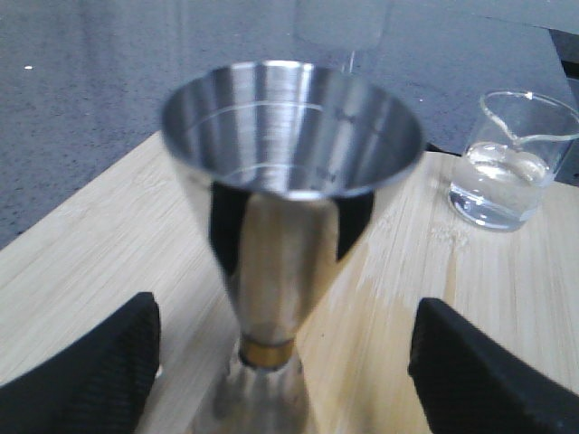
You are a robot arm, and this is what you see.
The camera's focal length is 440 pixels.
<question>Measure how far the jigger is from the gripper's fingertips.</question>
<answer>1.9 in</answer>
